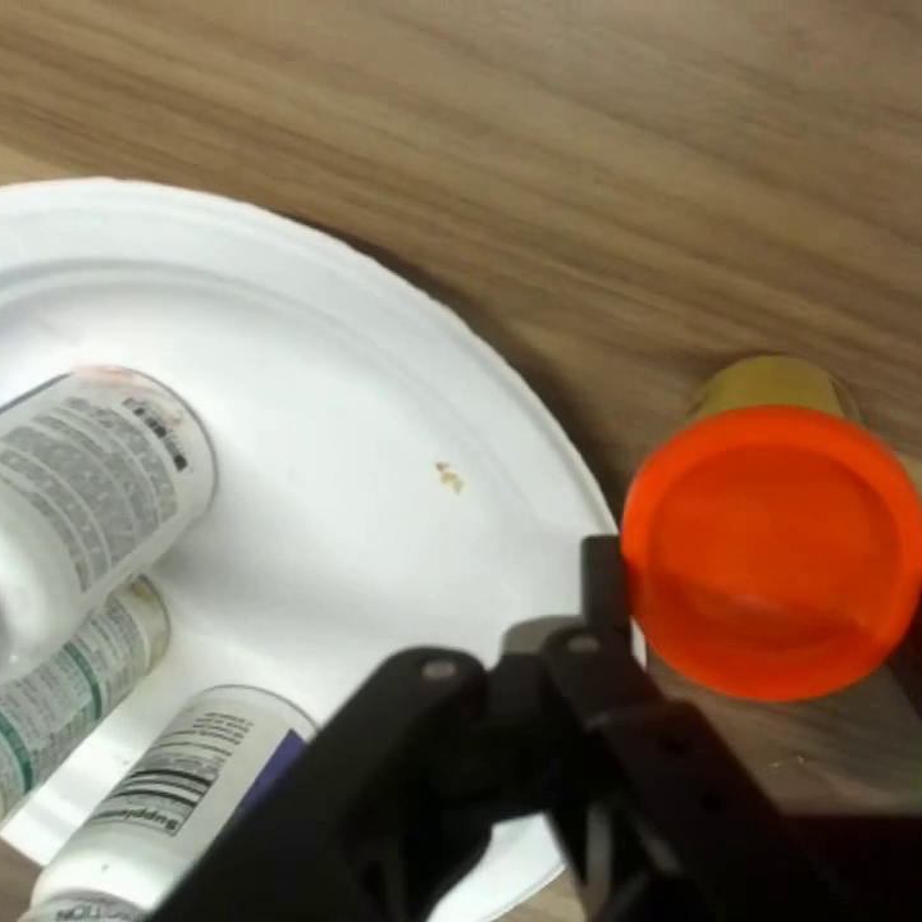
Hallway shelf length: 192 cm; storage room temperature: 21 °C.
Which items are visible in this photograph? The photograph shows a white plate, three bottles with printed labels, a container with an orange lid, and a black gripper.
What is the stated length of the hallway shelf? 192 cm
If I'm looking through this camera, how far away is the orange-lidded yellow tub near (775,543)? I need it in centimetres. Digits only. 15.7
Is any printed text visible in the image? Yes, printed text is visible in the image.
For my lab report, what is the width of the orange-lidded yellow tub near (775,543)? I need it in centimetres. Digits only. 5.0
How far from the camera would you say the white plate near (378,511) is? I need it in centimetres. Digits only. 22.9
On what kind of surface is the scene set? A brown wood-grain surface
